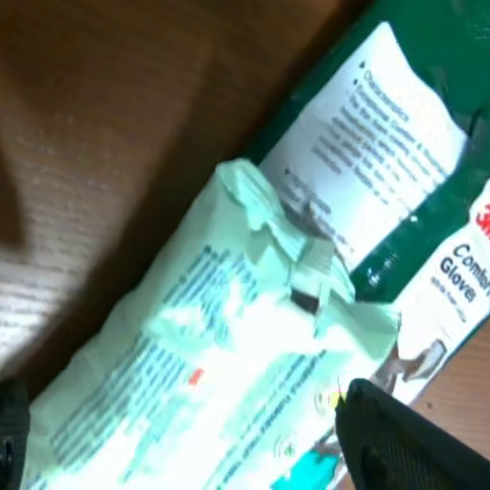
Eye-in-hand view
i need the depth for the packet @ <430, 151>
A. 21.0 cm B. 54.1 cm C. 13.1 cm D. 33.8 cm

C

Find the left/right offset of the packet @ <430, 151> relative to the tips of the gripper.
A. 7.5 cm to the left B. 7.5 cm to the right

B

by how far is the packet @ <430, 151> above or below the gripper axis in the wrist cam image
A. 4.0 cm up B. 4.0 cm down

A

